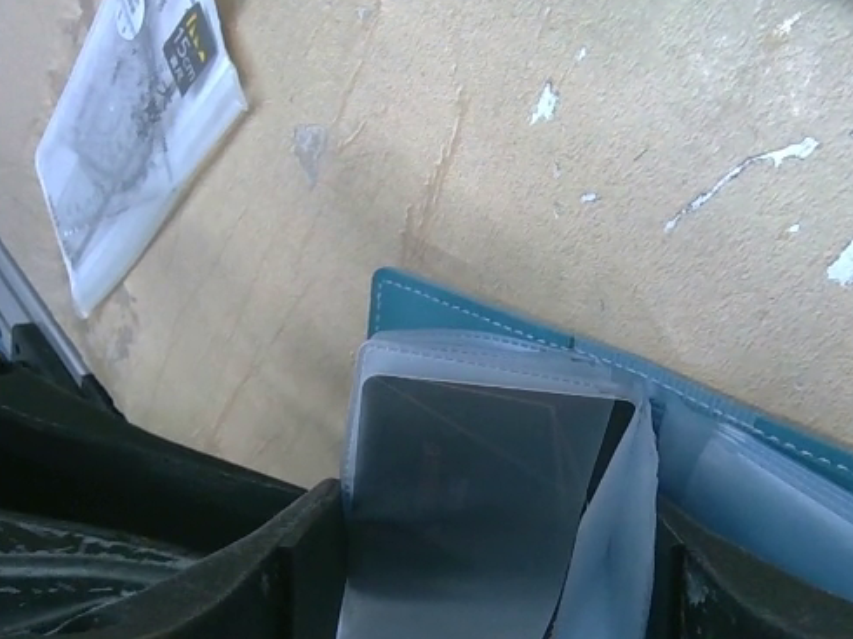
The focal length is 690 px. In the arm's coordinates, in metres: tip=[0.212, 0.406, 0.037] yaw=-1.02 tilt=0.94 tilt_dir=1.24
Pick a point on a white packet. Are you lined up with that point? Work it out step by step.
White packet: at (152, 96)
Where the gripper would land if lowered straight down: (481, 491)
Gap right in the picture ≈ -0.166 m
Gap up in the picture ≈ 0.108 m
Picture right, in the arm's axes = (cos(yaw), sin(yaw)) = (cos(-1.02), sin(-1.02)) = (0.523, -0.852)
Picture up, in the arm's axes = (-sin(yaw), cos(yaw)) = (0.852, 0.523)
Move = gap right × picture right + gap up × picture up = -0.166 × (0.523, -0.852) + 0.108 × (0.852, 0.523) = (0.005, 0.198) m
New position = tip + move = (0.212, 0.406) + (0.005, 0.198) = (0.217, 0.604) m
Length of the move = √(0.005² + 0.198²) = 0.198 m
Lined up (within 0.02 m)? 0.198 ≥ 0.02, so no
